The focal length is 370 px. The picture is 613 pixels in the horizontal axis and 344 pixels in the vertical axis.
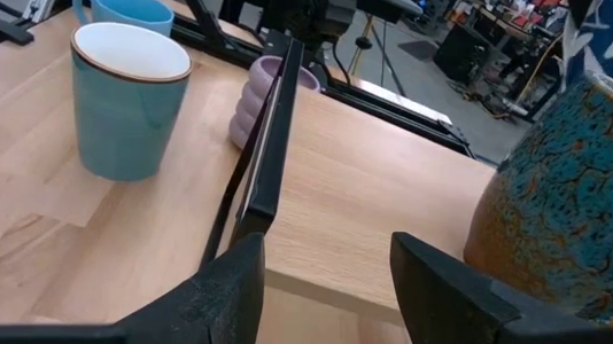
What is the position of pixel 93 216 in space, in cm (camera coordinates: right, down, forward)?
(-18.1, 3.7, 30.7)

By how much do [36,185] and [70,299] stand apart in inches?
4.52

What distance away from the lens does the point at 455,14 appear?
4.960 metres

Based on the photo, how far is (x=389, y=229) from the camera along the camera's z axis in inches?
8.49

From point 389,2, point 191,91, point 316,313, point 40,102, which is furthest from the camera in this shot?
point 389,2

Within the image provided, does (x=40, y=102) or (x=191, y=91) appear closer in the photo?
(x=40, y=102)

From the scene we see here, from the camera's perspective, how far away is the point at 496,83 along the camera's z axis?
4072 mm

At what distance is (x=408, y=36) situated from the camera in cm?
516.6

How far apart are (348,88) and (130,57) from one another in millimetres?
493

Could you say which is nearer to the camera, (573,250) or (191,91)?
(573,250)

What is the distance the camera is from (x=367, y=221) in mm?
213

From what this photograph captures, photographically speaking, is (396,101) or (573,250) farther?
(396,101)

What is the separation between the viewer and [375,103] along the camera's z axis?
747 millimetres

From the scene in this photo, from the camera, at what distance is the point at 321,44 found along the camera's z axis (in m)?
0.642

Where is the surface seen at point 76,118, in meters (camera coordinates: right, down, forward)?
(-0.200, -0.046, 0.316)

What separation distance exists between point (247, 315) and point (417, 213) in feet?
0.595

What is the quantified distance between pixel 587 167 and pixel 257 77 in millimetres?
318

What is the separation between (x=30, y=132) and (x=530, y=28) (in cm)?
460.3

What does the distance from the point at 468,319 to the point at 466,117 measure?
3.801 meters

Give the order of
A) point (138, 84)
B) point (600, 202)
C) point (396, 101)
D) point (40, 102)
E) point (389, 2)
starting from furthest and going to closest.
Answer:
point (389, 2) → point (396, 101) → point (40, 102) → point (138, 84) → point (600, 202)

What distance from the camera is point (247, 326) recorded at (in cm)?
8.0

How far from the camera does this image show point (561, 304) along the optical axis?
17.1cm

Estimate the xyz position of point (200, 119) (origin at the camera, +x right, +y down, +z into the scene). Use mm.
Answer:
(-137, -67, 475)
